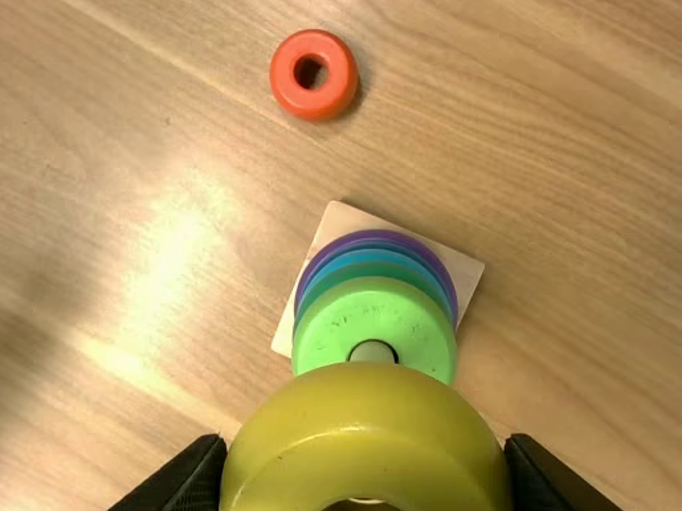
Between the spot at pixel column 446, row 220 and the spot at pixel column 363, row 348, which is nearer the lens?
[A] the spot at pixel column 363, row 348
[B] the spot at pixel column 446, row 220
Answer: A
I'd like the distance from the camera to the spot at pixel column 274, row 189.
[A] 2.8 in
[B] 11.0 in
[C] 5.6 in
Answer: B
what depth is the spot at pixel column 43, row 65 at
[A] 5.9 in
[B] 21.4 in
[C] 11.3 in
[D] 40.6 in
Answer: C
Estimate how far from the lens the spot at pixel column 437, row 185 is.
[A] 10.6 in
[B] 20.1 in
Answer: A
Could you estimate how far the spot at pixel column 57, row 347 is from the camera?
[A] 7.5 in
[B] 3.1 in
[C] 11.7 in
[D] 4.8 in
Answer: C
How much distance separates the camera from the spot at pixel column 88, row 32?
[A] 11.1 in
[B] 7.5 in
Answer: A
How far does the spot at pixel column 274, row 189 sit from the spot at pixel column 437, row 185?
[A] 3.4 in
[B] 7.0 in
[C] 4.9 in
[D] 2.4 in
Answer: A
